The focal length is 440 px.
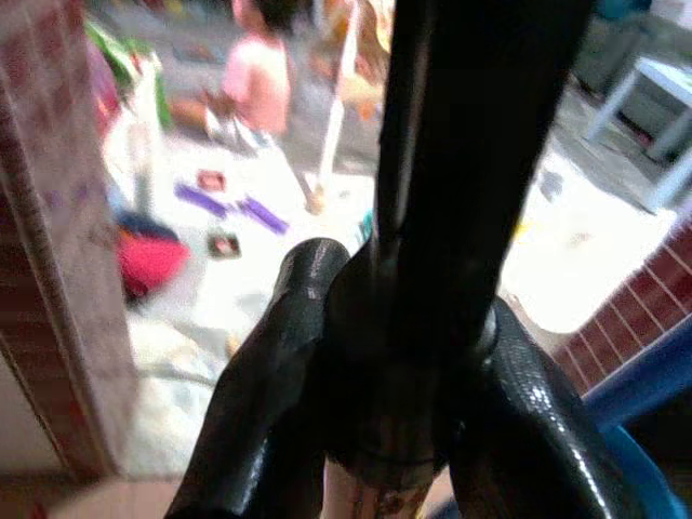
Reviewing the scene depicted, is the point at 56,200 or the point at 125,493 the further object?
the point at 125,493

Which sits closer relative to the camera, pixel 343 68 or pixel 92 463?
pixel 92 463

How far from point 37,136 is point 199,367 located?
0.614 m

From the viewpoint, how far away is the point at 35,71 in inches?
12.47

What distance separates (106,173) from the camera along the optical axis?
51.3 cm

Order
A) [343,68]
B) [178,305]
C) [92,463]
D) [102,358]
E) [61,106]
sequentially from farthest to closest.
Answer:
1. [343,68]
2. [178,305]
3. [92,463]
4. [102,358]
5. [61,106]

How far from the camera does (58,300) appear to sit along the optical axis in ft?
1.330

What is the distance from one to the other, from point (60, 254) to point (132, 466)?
0.494 metres

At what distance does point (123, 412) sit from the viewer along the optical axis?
2.269 feet

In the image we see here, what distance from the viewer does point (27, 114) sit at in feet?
1.014

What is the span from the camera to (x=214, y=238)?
108.8cm

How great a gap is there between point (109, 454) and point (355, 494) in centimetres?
71.9

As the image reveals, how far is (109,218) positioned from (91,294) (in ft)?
0.354

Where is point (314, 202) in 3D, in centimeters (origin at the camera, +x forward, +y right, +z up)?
(127.6, -9.7, 15.6)

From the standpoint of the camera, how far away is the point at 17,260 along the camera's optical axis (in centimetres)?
36.0

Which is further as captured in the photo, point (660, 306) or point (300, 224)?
point (300, 224)

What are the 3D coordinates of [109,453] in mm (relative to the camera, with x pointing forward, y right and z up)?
(654, -353, -293)

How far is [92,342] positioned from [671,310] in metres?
0.853

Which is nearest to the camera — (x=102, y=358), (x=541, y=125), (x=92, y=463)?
(x=541, y=125)

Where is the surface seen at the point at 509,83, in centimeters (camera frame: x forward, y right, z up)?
(5.1, 1.9, 2.0)

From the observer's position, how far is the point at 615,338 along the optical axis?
0.823 meters

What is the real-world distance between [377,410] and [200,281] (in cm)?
98.3

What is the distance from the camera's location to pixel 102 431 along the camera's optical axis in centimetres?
60.2
